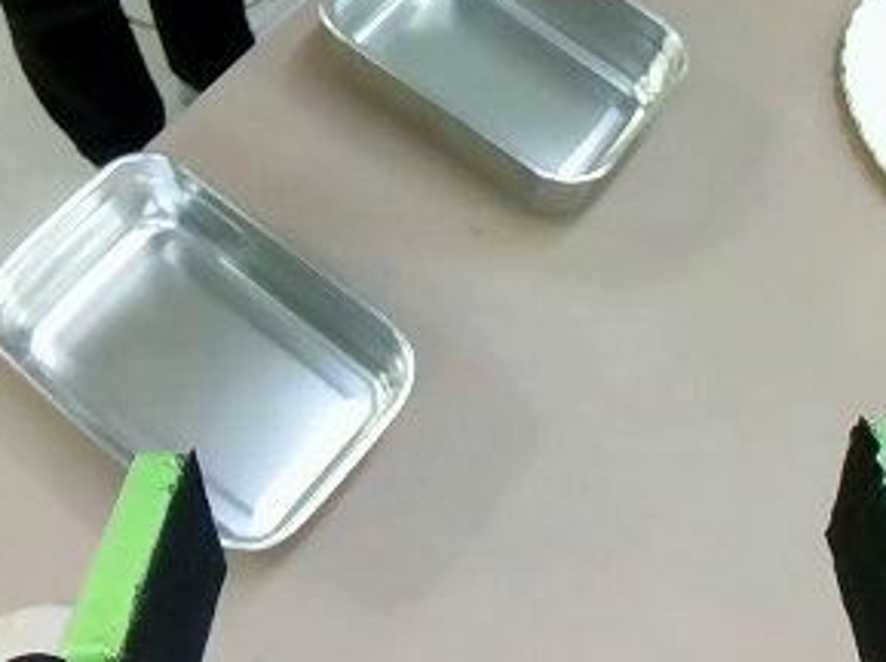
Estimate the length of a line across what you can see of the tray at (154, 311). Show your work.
Physical size ≈ 12.8 cm
Opposite edges: (112, 451), (276, 240)
Size in the image = √((276 − 112)² + (451 − 240)²) = 267 px
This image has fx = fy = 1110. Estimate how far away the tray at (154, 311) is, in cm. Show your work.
Distance = focal length × physical size / size in the image = 1110 × 12.8 / 267 = 53.2 cm
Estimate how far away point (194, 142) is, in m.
0.600
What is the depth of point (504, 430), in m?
0.540
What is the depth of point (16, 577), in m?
0.475
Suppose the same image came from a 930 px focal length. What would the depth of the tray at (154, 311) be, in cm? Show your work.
Distance = focal length × physical size / size in the image = 930 × 12.8 / 267 = 44.6 cm
